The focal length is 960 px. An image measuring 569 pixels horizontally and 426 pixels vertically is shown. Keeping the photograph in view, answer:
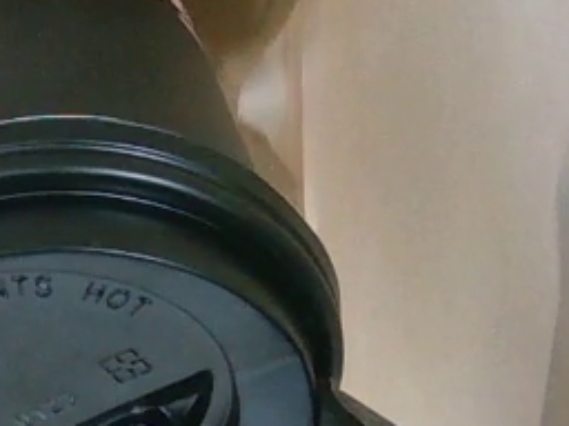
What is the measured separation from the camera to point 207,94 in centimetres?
16.1

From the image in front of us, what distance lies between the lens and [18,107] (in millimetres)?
131

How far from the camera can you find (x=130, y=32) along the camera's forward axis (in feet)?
0.54

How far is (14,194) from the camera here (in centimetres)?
12.4

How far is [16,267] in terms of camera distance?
11.9 centimetres

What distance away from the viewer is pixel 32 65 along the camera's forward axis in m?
0.14

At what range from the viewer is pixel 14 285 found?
0.394 feet

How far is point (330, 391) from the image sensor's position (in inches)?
5.55

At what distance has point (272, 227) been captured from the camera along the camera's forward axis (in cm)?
13.3
